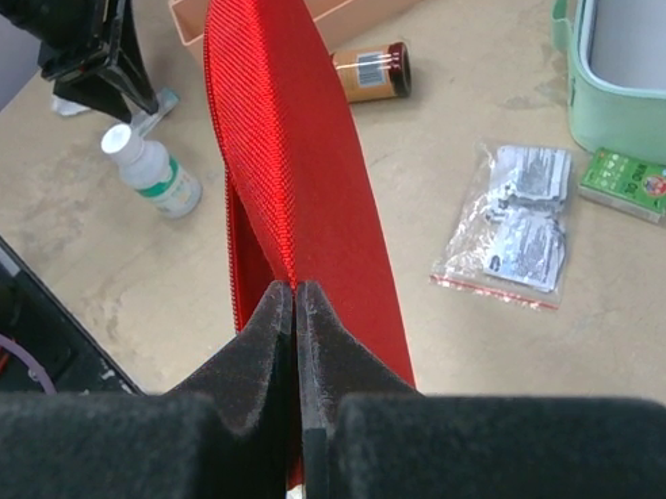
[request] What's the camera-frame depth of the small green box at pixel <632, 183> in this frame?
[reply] around 40.6 centimetres
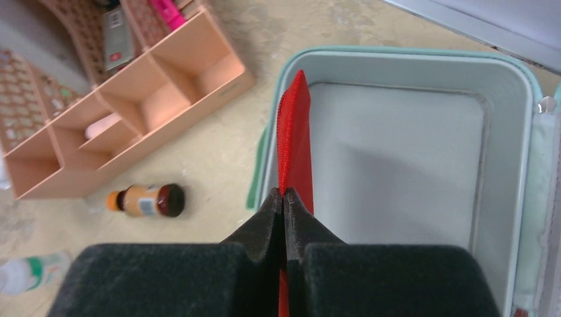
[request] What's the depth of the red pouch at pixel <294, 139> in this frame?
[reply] around 15.1 centimetres
